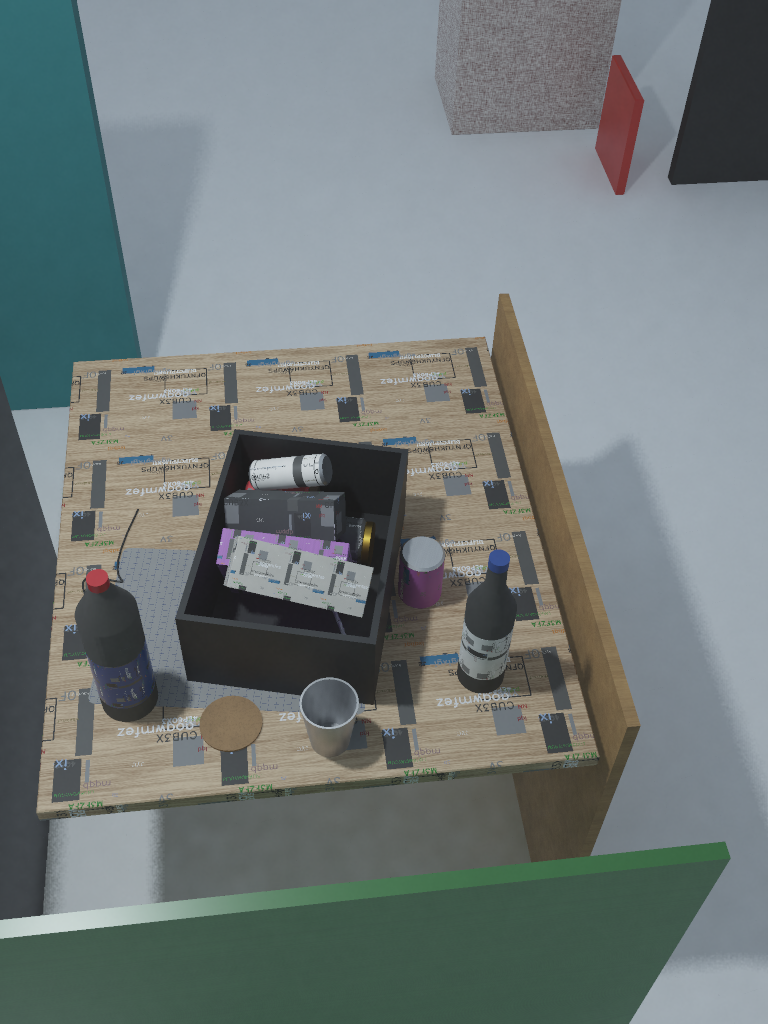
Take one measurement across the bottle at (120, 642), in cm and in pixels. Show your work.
Physical size: about 8.5 cm
Endpoints: (86, 653), (144, 636)
Apparent size = sqrt((144 - 86)^2 + (653 - 636)^2) = 60 px
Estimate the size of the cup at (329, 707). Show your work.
Physical size: about 12.1 cm
Endpoints: (329, 677), (329, 756)
Apparent size = 756 - 677 = 79 px
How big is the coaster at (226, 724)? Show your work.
Physical size: about 9.6 cm
Endpoints: (199, 724), (261, 724)
Apparent size = 261 - 199 = 62 px
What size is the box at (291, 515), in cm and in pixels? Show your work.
Physical size: about 20.0 cm
Endpoints: (224, 513), (345, 517)
Apparent size = sqrt((345 - 224)^2 + (517 - 513)^2) = 121 px
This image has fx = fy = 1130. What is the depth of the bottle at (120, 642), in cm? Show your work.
Distance from the camera = focal length * physical size / apparent size = 1130 * 8.5 / 60 = 160.1 cm
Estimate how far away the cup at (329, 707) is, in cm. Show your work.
Distance from the camera = focal length * physical size / apparent size = 1130 * 12.1 / 79 = 173.1 cm
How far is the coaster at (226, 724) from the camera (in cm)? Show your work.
Distance from the camera = focal length * physical size / apparent size = 1130 * 9.6 / 62 = 175.0 cm
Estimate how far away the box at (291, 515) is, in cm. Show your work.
Distance from the camera = focal length * physical size / apparent size = 1130 * 20.0 / 121 = 186.8 cm
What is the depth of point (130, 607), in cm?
159.4
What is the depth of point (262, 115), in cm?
433.4
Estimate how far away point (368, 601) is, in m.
1.91
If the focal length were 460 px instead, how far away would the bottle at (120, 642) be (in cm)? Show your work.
Distance from the camera = focal length * physical size / apparent size = 460 * 8.5 / 60 = 65.2 cm
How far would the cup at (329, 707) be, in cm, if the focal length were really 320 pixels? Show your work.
Distance from the camera = focal length * physical size / apparent size = 320 * 12.1 / 79 = 49.0 cm
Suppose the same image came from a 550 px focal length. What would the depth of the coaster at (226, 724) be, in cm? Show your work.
Distance from the camera = focal length * physical size / apparent size = 550 * 9.6 / 62 = 85.2 cm
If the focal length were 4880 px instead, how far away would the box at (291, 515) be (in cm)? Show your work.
Distance from the camera = focal length * physical size / apparent size = 4880 * 20.0 / 121 = 806.6 cm
